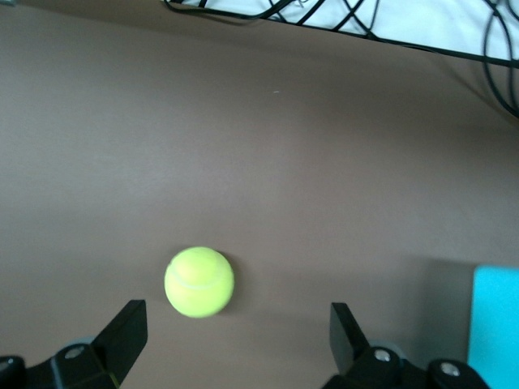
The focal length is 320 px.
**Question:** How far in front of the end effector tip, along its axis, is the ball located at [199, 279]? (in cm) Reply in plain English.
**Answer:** Ignoring sideways offset, the ball located at [199, 279] is ahead of the fingertips along the gripper's axis by 14.6 cm.

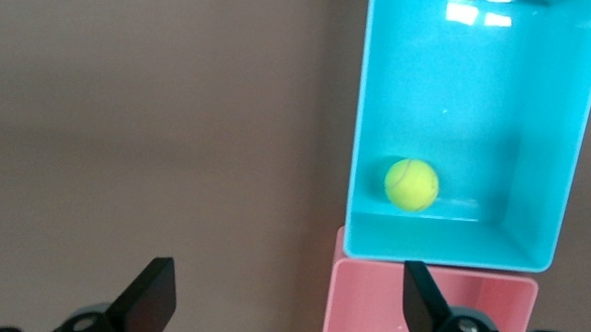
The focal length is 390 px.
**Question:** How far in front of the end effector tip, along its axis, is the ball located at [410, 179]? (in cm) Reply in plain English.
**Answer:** Ignoring sideways offset, the ball located at [410, 179] is ahead of the fingertips along the gripper's axis by 30.6 cm.

